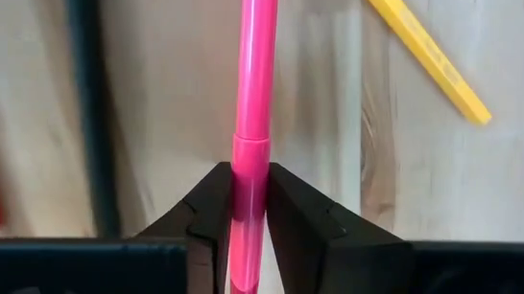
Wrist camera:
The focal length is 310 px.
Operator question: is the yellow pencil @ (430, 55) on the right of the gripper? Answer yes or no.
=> yes
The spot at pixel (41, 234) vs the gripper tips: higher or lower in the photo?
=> lower
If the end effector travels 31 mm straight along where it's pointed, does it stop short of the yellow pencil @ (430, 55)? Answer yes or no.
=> no
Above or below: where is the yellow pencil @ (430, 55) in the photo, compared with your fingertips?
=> above
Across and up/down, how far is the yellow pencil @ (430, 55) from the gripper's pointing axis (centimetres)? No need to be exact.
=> right by 6 cm, up by 4 cm
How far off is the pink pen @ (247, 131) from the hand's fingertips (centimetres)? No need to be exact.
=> 3 cm
